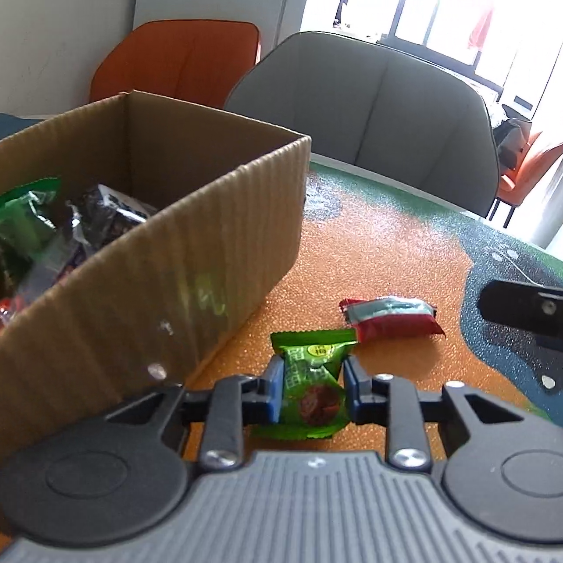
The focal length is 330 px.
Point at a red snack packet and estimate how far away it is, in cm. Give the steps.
Location: (391, 320)
Opposite edges: (389, 296), (394, 338)
Size in pixels = √((394 − 389)² + (338 − 296)²) = 42 px
Physical size ≈ 2.6 cm
Depth = focal length × physical size / size in pixels = 330 × 2.6 / 42 = 20.4 cm
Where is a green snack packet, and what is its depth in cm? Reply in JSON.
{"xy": [314, 370], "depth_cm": 12.8}
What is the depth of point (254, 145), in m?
0.16
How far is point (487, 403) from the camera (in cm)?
8.0
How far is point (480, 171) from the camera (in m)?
0.45
